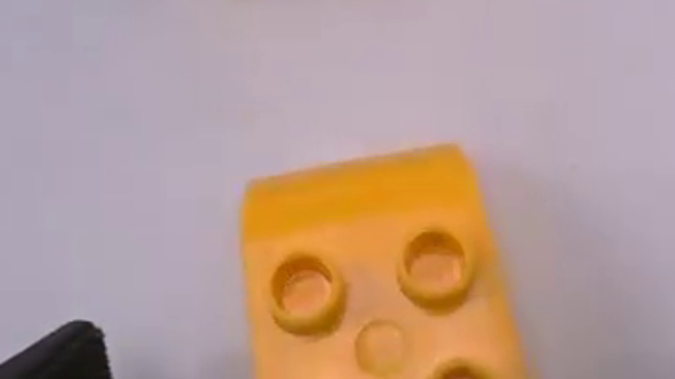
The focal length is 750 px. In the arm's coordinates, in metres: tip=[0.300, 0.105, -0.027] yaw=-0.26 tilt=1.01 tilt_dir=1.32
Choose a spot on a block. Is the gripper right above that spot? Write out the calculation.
Block: pixel (394, 353)
Where the gripper would land: (416, 360)
Gap right in the picture ≈ -0.003 m
Gap up in the picture ≈ -0.002 m
Picture right, in the arm's axes = (cos(yaw), sin(yaw)) = (cos(-0.26), sin(-0.26)) = (0.966, -0.257)
Picture up, in the arm's axes = (-sin(yaw), cos(yaw)) = (0.257, 0.966)
Move = gap right × picture right + gap up × picture up = -0.003 × (0.966, -0.257) + (-0.002) × (0.257, 0.966) = (-0.003, -0.001) m
New position = tip + move = (0.300, 0.105) + (-0.003, -0.001) = (0.297, 0.104) m
Length of the move = √((-0.003)² + (-0.001)²) = 0.003 m
Lined up (within 0.02 m)? 0.003 < 0.02, so yes
